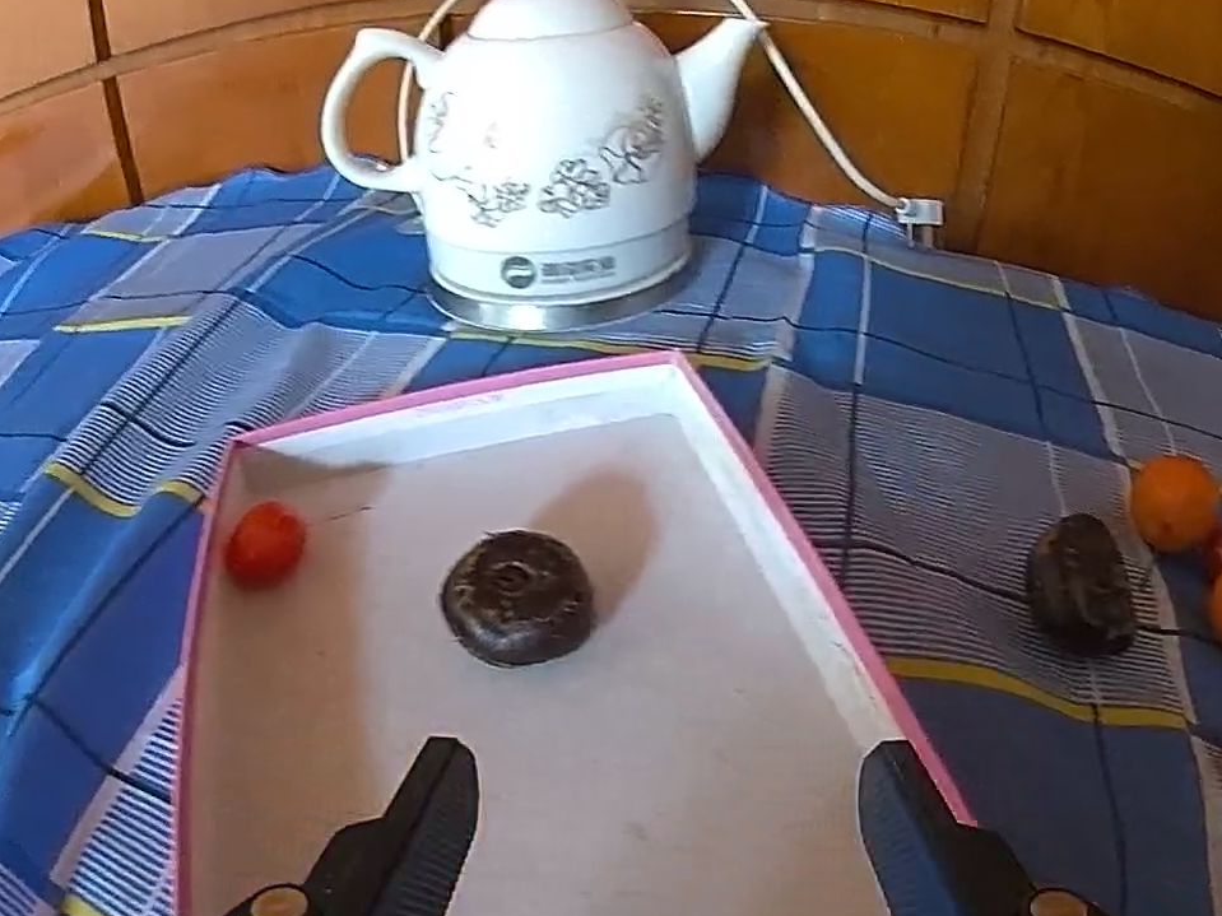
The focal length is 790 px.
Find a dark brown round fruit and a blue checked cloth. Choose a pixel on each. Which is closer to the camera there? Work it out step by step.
Dark brown round fruit: pixel (520, 596), depth ≈ 22.5 cm
Blue checked cloth: pixel (1119, 870), depth ≈ 18.4 cm
Depths: 18.4 < 22.5
Closer: blue checked cloth
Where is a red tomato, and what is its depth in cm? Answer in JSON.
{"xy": [265, 542], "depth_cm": 24.6}
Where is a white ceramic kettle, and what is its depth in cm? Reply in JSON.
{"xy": [552, 150], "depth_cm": 32.4}
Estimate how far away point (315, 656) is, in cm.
23.4
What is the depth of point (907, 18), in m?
0.412
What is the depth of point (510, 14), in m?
0.311
